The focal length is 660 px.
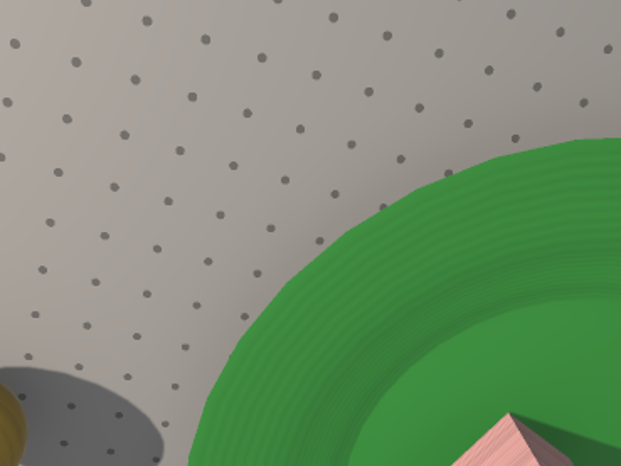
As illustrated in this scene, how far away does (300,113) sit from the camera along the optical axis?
0.187m

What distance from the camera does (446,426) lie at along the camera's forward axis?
22.4cm

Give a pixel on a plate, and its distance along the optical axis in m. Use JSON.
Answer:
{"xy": [576, 333], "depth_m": 0.215}

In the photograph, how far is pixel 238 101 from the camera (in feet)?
0.607

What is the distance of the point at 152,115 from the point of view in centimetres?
18.4

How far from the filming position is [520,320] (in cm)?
21.1

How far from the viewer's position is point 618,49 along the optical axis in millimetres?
188

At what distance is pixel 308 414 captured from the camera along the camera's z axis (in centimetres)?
21.0
